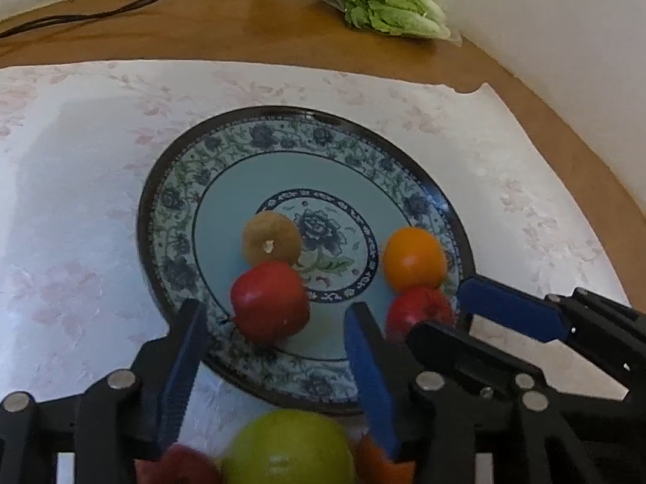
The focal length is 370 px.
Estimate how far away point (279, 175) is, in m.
0.21
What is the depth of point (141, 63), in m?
0.26
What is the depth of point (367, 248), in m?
0.19
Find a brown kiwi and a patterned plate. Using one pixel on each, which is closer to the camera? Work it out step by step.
Brown kiwi: at (272, 237), depth ≈ 15.3 cm
Patterned plate: at (348, 189), depth ≈ 21.4 cm
Depths: 15.3 < 21.4
Closer: brown kiwi
